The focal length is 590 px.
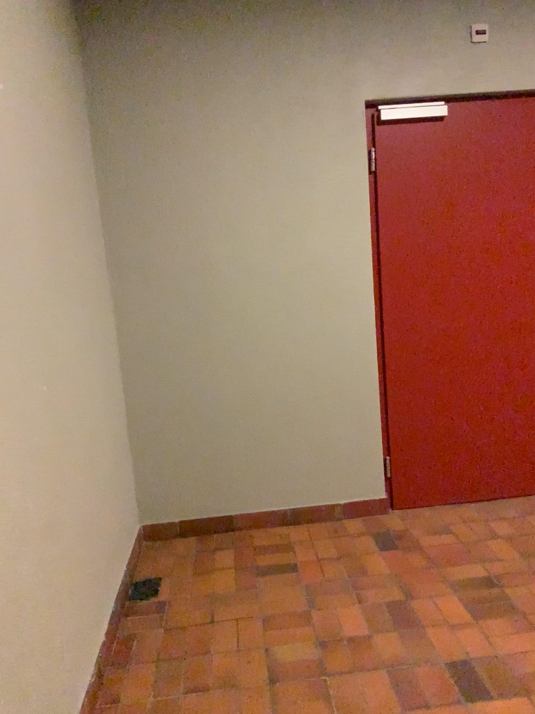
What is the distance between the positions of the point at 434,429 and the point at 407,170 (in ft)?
4.60

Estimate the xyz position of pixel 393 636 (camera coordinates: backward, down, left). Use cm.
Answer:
(-222, 107, -47)

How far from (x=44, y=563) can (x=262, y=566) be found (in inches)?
53.4

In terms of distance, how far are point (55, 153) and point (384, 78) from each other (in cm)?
171

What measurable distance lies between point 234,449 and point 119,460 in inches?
25.3

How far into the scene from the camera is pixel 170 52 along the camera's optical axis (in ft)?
9.41

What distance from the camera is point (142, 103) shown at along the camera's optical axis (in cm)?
290

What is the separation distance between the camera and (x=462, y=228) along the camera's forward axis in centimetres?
312

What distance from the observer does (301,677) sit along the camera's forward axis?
2.04m

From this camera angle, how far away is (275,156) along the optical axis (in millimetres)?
2977

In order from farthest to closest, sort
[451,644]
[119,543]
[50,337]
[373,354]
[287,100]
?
[373,354] > [287,100] > [119,543] > [451,644] > [50,337]

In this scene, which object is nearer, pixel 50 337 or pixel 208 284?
pixel 50 337

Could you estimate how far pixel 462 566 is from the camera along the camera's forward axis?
2.67 metres

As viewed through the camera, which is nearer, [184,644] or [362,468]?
[184,644]

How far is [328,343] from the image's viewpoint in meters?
3.13

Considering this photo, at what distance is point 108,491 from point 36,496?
35.1 inches

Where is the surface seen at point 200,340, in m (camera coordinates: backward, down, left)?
(-3.08, -0.05, 0.34)

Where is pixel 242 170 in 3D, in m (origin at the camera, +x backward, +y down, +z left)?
(-2.97, -0.90, 0.12)

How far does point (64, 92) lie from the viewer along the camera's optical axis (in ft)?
7.75

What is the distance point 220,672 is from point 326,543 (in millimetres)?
1016

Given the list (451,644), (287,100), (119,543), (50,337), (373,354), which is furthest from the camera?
(373,354)

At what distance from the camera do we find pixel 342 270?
3080 mm

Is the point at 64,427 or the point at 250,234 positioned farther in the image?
the point at 250,234
